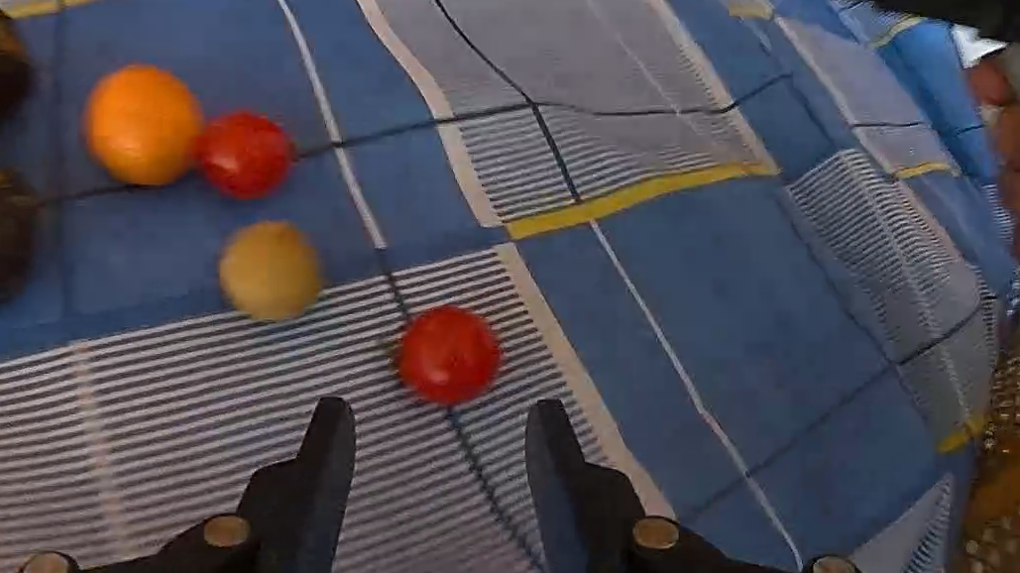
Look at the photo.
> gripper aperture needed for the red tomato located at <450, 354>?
About 26 mm.
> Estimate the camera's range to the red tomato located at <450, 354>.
Estimated at 155 mm.
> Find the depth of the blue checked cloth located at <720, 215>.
239 mm.
